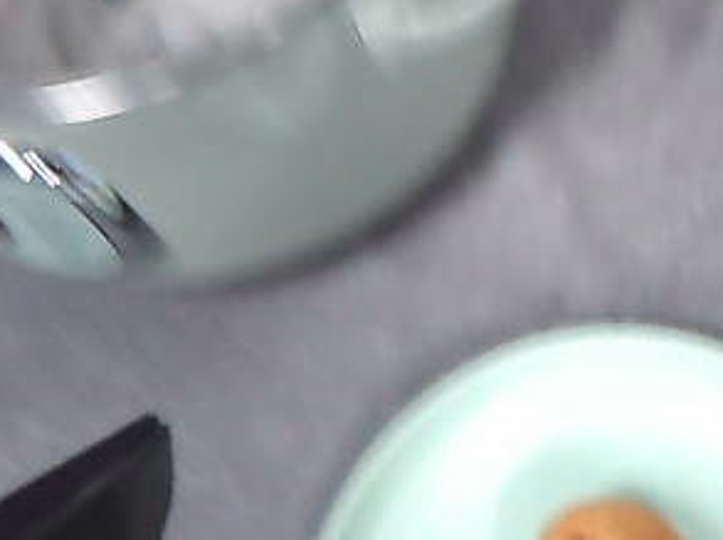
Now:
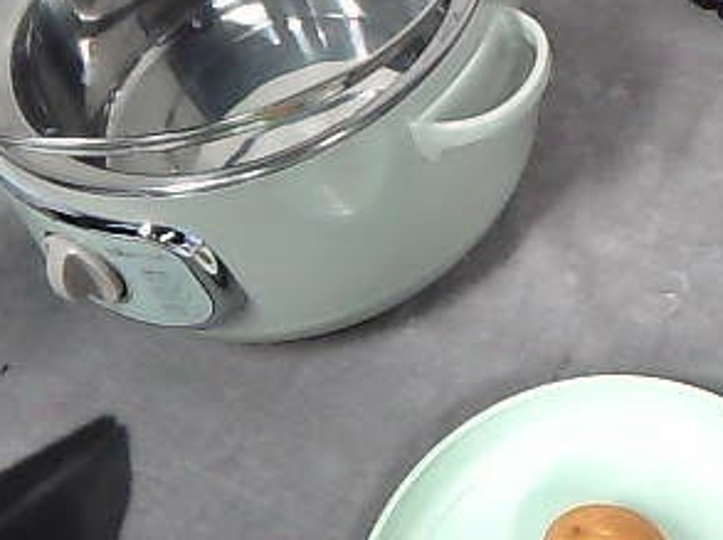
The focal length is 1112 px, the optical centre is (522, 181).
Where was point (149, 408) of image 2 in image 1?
[48, 357]
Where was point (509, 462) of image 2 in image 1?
[491, 435]
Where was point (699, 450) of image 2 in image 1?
[722, 420]
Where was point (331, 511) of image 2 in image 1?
[277, 490]
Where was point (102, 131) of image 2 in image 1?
out of view
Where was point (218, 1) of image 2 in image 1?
out of view
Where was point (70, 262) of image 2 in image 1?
out of view
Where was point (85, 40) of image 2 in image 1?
out of view
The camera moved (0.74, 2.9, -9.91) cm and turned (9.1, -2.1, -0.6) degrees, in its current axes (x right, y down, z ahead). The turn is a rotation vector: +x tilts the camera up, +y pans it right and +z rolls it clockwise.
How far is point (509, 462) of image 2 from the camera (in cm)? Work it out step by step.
Same point in image 1: (491, 435)
Lens distortion: small
Corrected for the turn = (491, 435) rotated by (-9.1, 2.1, 0.6) degrees = (528, 629)
Parallax in y = 629 − 462 = 167 px
Pixels from centre = 629 − 181 = 448 px
Depth = (focal length × move down − pixels from centre × move ahead) / parallax = (1112 × 2.9 − 448 × (-9.91)) / 167 = (3224.8 − (-4439.68)) / 167 = 7664.48 / 167 = 45.9 cm
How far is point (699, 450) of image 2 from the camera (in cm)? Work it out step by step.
Same point in image 1: (722, 420)
Lens distortion: small
Corrected for the turn = (722, 420) rotated by (-9.1, 2.1, 0.6) degrees = (772, 618)
Parallax in y = 618 − 450 = 168 px
Pixels from centre = 618 − 181 = 437 px
Depth = (focal length × move down − pixels from centre × move ahead) / parallax = (1112 × 2.9 − 437 × (-9.91)) / 168 = (3224.8 − (-4330.67)) / 168 = 7555.47 / 168 = 45.0 cm
